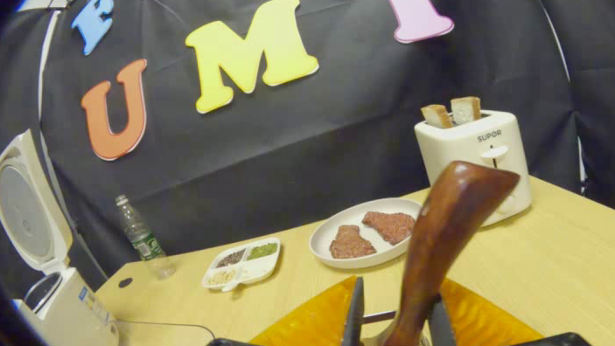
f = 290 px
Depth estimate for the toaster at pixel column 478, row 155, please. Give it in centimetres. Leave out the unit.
29.6

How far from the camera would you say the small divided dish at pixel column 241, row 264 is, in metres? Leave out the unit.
0.492

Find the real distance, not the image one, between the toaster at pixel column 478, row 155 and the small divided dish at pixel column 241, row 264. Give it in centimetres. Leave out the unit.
44.7

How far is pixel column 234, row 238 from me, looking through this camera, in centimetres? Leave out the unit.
75.8

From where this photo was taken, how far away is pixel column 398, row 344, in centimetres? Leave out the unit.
10.0

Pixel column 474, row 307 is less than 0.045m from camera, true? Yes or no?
no

